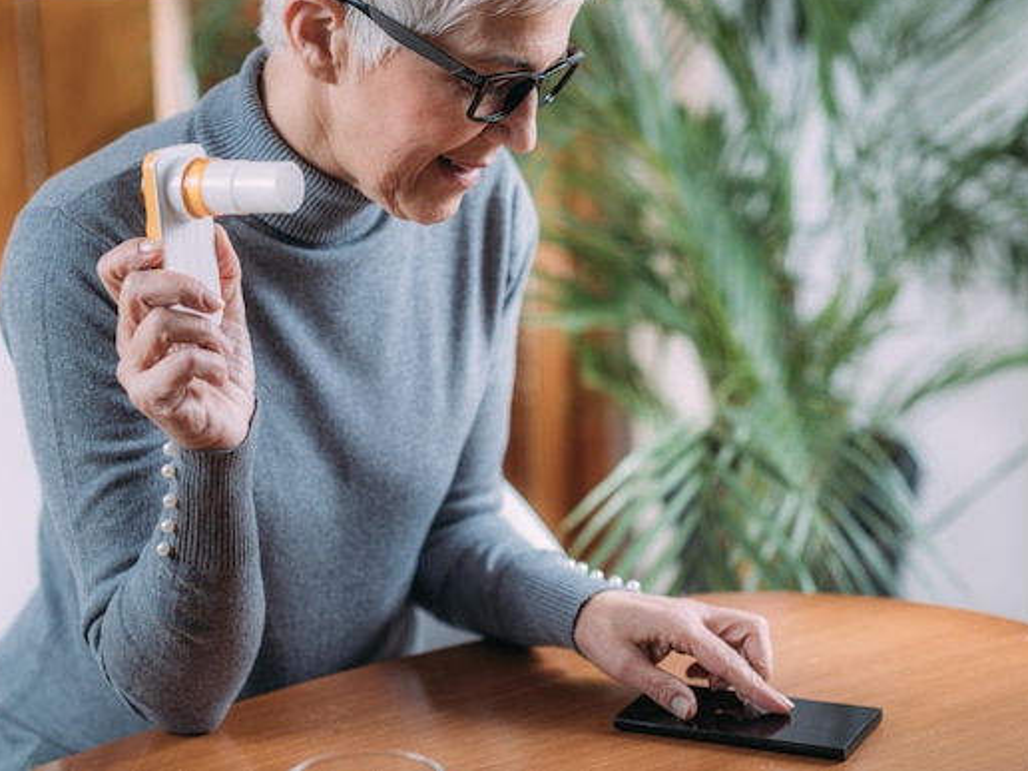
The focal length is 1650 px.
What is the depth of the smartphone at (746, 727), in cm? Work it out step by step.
Edge pixels: (623, 707), (868, 736)
Physical size parallel to the image plane: about 16.3 cm
Size in the image = sqrt((868 - 623)^2 + (736 - 707)^2) = 247 px
Distance = focal length * physical size / size in the image = 1650 * 16.3 / 247 = 108.9 cm
